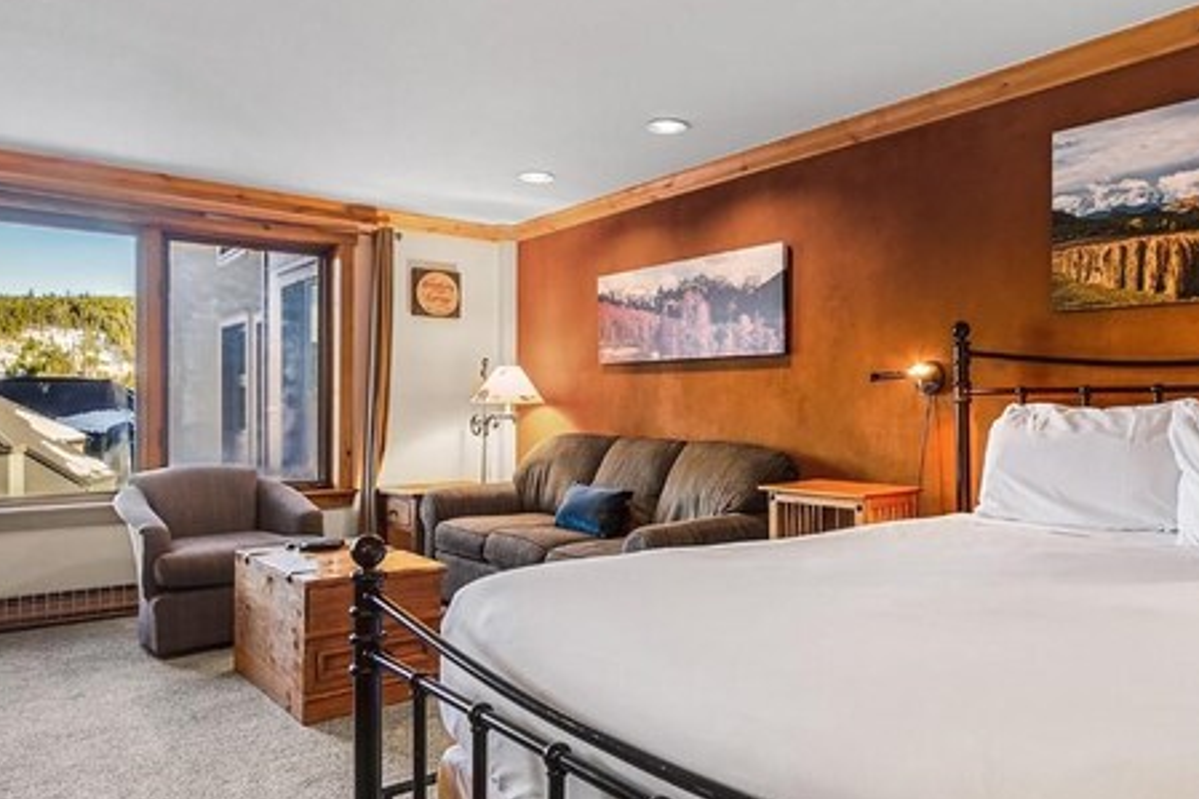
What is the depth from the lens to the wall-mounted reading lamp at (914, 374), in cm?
364.1
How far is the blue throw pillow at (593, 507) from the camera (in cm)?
443.0
